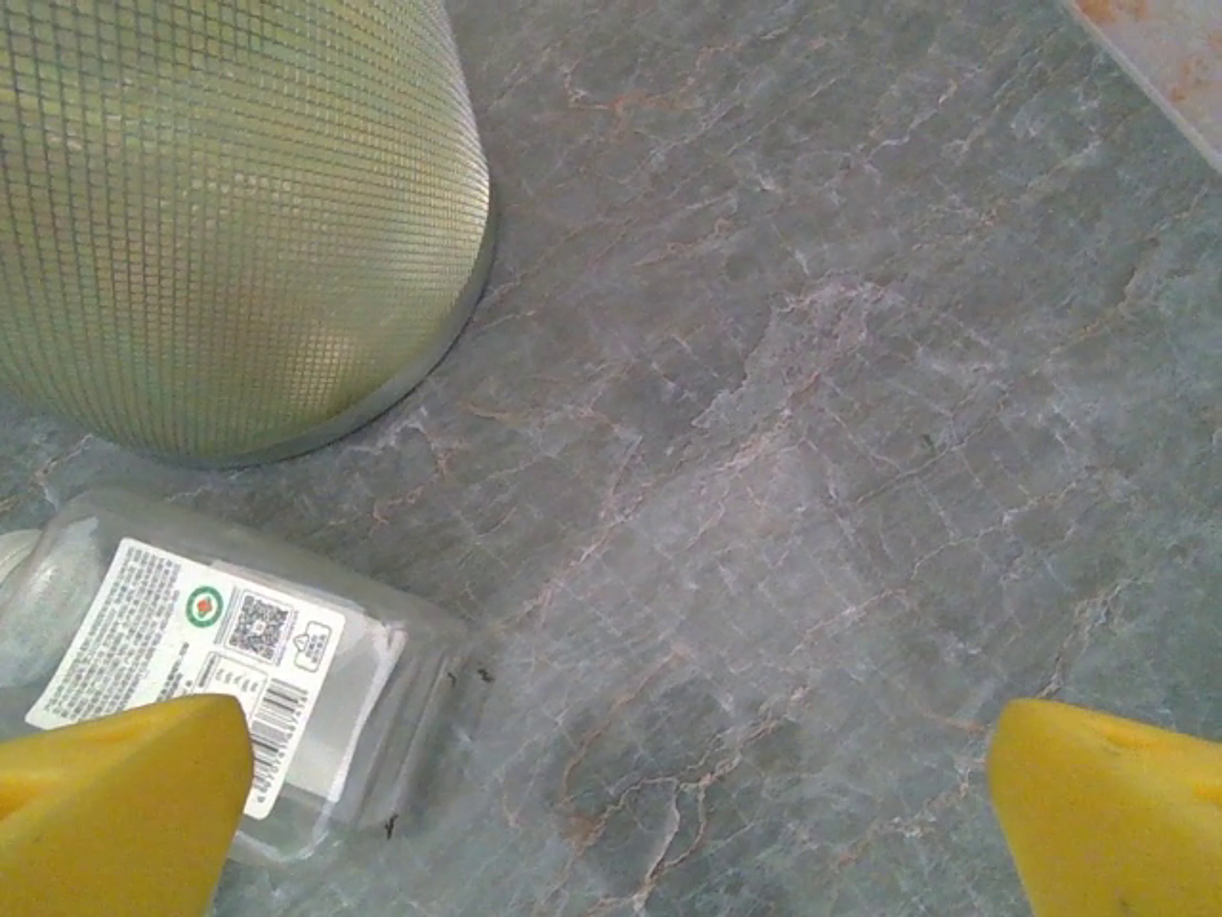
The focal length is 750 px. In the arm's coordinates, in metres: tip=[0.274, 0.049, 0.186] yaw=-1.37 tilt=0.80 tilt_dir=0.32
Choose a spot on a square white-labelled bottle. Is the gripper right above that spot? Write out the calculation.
Square white-labelled bottle: at (218, 660)
Where the gripper would land: (683, 720)
Offset right in the image ≈ -0.138 m
Offset up in the image ≈ 0.018 m
Image right, in the arm's axes = (cos(yaw), sin(yaw)) = (cos(-1.37), sin(-1.37)) = (0.199, -0.980)
Image up, in the arm's axes = (-sin(yaw), cos(yaw)) = (0.980, 0.199)
Move = offset right · image right + offset up · image up = -0.138 · (0.199, -0.980) + 0.018 · (0.980, 0.199) = (-0.010, 0.139) m
New position = tip + move = (0.274, 0.049) + (-0.010, 0.139) = (0.264, 0.188) m
Length of the move = √((-0.010)² + 0.139²) = 0.139 m
Lined up (within 0.02 m)? 0.139 ≥ 0.02, so no
